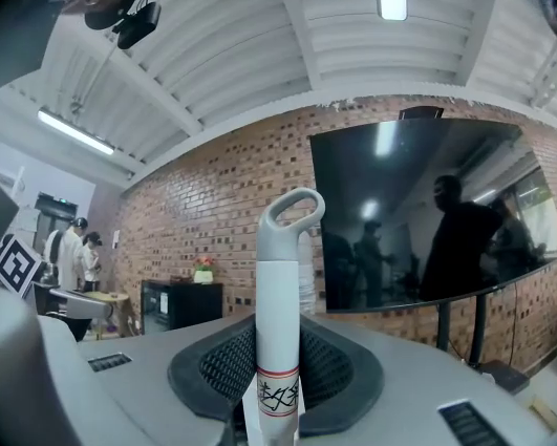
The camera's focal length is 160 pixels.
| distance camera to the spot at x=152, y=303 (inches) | 28.9 |
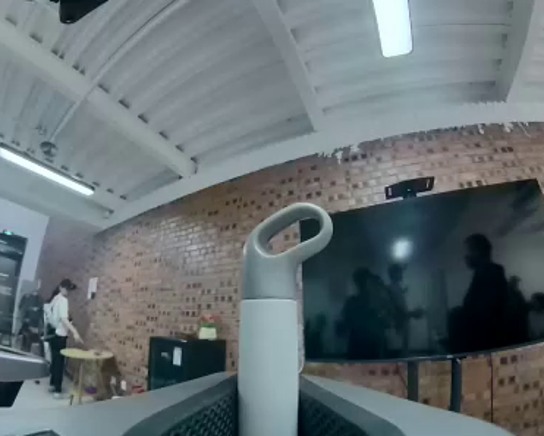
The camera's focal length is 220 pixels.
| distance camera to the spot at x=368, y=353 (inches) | 31.5 |
